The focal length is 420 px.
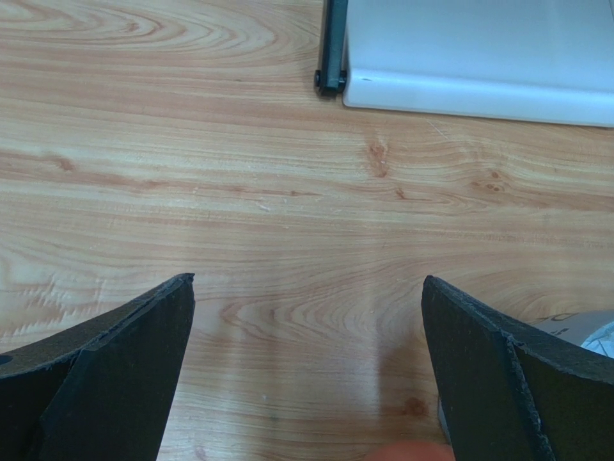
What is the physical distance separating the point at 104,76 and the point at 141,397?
0.26 metres

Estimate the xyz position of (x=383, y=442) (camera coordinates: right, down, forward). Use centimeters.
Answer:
(4.6, 12.9, 24.9)

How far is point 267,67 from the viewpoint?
30.9 centimetres

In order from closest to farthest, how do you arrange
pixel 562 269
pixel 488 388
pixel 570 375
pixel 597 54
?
pixel 570 375
pixel 488 388
pixel 562 269
pixel 597 54

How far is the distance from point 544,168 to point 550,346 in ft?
0.92

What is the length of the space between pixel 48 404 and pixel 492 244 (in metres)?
0.29

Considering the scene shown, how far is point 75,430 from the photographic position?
7.1 centimetres

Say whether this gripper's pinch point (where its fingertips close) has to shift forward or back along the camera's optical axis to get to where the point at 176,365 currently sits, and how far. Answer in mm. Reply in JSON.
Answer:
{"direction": "back", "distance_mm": 21}

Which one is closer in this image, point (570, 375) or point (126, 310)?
point (570, 375)

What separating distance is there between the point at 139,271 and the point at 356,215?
14.5cm

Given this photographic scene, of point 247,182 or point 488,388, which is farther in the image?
point 247,182

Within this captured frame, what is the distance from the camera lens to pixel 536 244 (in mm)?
301

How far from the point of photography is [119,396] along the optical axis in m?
0.09

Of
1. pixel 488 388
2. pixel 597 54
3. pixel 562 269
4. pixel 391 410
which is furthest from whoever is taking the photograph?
pixel 597 54

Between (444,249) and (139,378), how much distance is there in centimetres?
23.6

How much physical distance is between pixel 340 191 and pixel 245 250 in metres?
0.08

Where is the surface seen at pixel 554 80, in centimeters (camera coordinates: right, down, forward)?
(18.7, -11.3, 31.1)

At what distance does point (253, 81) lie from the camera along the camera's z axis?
30.5cm

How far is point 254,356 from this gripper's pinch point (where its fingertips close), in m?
0.12

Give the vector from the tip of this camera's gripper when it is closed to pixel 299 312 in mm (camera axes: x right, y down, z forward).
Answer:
(-5, 31, 114)

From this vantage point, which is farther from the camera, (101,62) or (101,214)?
(101,62)

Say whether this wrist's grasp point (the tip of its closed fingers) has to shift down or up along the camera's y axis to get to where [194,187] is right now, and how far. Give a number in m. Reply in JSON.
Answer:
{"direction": "up", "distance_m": 0.049}

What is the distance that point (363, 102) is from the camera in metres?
0.30

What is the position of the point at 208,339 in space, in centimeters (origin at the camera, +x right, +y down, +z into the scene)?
(-6.0, 6.6, 25.1)

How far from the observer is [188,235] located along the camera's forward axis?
0.27 metres

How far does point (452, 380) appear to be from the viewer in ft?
0.38

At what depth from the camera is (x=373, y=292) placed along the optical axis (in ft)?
0.90
